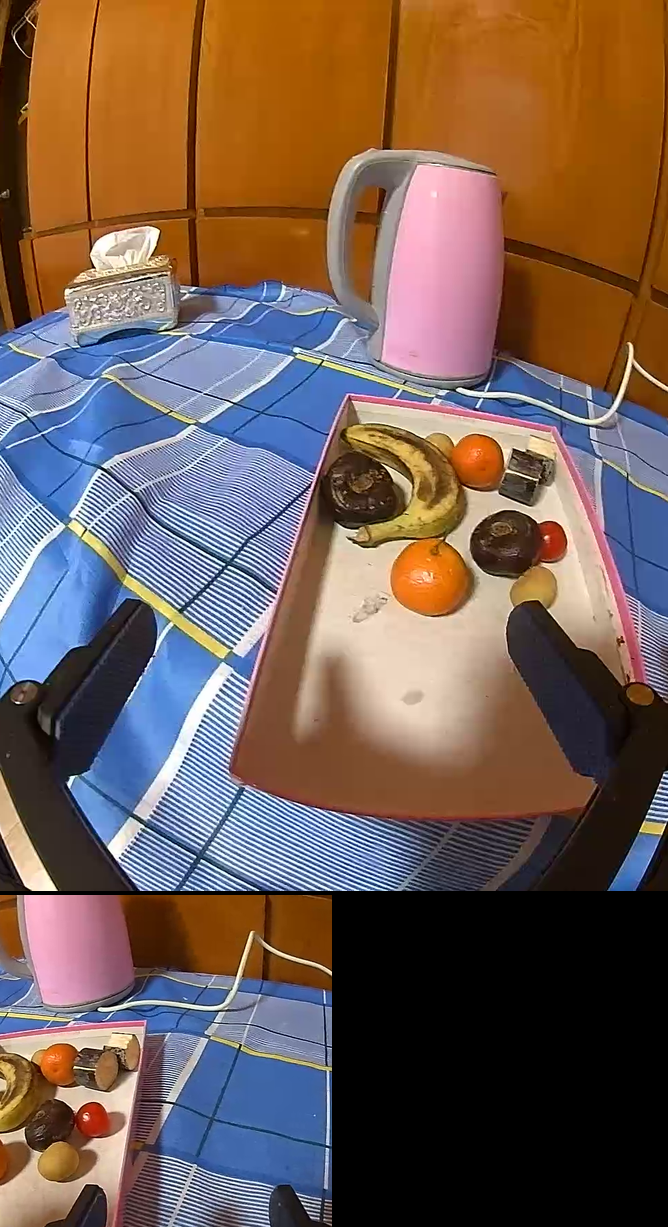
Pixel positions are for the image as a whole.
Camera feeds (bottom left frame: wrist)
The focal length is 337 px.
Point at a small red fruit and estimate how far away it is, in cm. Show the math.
Location: (92, 1119)
Opposite edges: (89, 1102), (94, 1138)
Size in the image = sqrt((94 - 89)**2 + (1138 - 1102)**2) = 36 px
Real size ~ 2.7 cm
Depth = focal length * real size / size in the image = 337 * 2.7 / 36 = 25.3 cm
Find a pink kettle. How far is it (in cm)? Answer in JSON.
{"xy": [72, 922], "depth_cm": 34.8}
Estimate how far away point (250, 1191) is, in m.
0.216
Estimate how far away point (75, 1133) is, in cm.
25.3
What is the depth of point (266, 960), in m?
0.502
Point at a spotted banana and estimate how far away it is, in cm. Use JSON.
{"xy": [12, 1091], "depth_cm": 26.2}
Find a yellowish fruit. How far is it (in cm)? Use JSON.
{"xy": [58, 1160], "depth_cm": 20.9}
